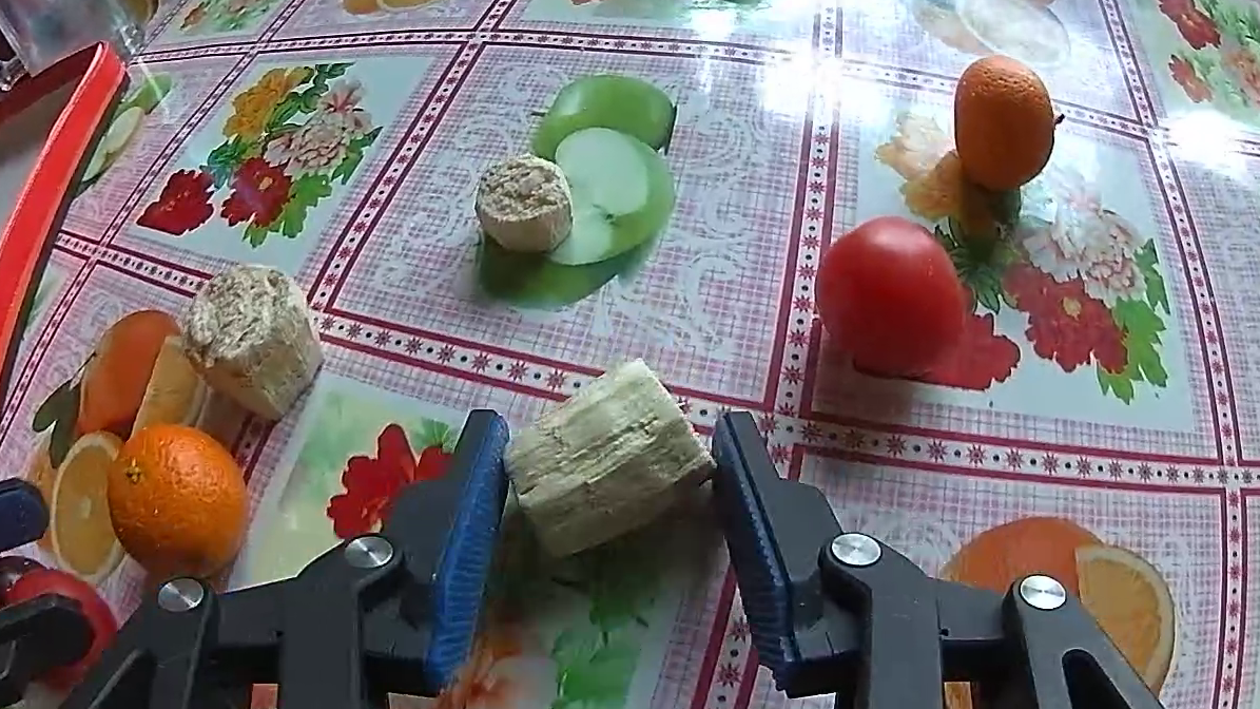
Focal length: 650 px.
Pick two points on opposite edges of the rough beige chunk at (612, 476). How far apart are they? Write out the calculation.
Real size ≈ 2.7 cm
Opposite edges: (564, 402), (643, 525)
Apparent size = √((643 - 564)² + (525 - 402)²) = 146 px
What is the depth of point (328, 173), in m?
0.20
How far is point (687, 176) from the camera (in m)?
0.18
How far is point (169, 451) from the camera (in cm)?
11.4
